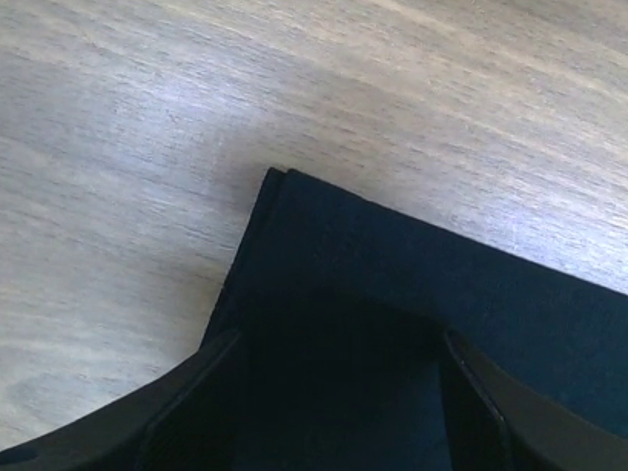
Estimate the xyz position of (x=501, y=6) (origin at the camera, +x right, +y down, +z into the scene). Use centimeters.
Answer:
(4.7, -5.8, 15.1)

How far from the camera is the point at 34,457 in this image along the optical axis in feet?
0.248

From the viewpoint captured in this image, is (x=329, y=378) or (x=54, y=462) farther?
(x=329, y=378)

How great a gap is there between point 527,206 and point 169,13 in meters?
0.102

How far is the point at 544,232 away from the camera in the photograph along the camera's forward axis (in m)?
0.158

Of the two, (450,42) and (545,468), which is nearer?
(545,468)

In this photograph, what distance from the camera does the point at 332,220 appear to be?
0.153m

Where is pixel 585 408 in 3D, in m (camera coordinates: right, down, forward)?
(0.077, 0.049, 0.162)

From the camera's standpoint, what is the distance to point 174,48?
14.9 cm

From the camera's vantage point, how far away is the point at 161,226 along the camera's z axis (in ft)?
0.503

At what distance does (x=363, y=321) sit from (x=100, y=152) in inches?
3.03

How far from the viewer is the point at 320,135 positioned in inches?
6.01

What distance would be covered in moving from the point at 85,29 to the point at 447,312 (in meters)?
0.112

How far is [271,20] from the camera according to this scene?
5.88 inches

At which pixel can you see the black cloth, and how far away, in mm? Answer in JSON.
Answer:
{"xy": [607, 338], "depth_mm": 159}

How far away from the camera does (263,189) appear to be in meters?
0.153

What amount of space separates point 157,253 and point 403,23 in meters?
0.084

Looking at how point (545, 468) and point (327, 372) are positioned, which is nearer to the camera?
point (545, 468)
